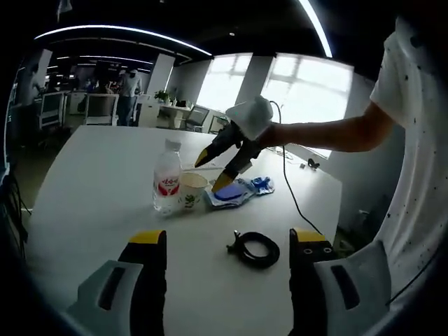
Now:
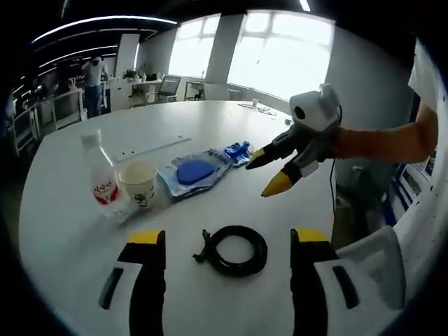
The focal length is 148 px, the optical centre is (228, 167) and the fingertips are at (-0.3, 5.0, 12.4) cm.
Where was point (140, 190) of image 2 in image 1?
[193, 192]
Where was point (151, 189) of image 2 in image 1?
[199, 195]
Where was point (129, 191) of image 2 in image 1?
[182, 192]
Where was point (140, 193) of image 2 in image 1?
[192, 195]
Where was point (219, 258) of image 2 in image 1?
[245, 251]
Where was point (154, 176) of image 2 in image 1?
[205, 185]
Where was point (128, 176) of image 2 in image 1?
[184, 181]
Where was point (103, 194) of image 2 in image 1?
[168, 187]
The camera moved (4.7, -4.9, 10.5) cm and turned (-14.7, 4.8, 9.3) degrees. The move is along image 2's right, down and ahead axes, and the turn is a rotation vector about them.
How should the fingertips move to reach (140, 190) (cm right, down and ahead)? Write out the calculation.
Same point in image 1: (193, 192)
Lens distortion: too large to triangulate
Depth by eye ≈ 21.1 cm
Right of the camera ≈ -14.6 cm
Down from the camera ≈ 3.8 cm
From the fingertips = (right, down, depth) - fingertips = (-14.6, 3.8, 21.1) - (-0.3, 5.0, 12.4) = (-14.3, -1.2, 8.7) cm
If I closed now, would that point be between the fingertips? no
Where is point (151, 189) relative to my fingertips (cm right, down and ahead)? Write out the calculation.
Same point in image 1: (199, 195)
Lens distortion: too large to triangulate
Depth by eye ≈ 23.2 cm
Right of the camera ≈ -13.5 cm
Down from the camera ≈ 3.9 cm
From the fingertips = (right, down, depth) - fingertips = (-13.5, 3.9, 23.2) - (-0.3, 5.0, 12.4) = (-13.2, -1.1, 10.8) cm
If I closed now, would that point be between the fingertips? no
